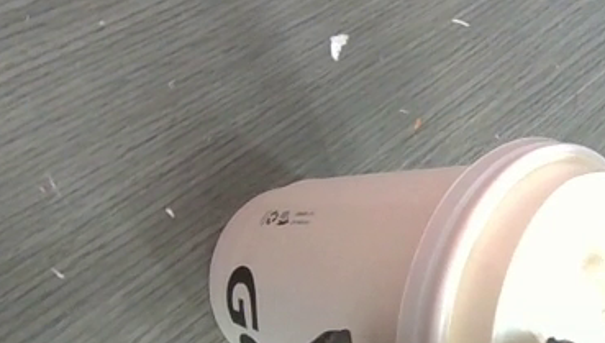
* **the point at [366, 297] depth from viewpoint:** 15.0 cm.
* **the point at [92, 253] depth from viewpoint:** 20.8 cm.
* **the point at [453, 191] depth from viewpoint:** 14.0 cm.
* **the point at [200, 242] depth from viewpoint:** 22.6 cm.
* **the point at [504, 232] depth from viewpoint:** 13.3 cm.
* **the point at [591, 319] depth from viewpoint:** 14.8 cm.
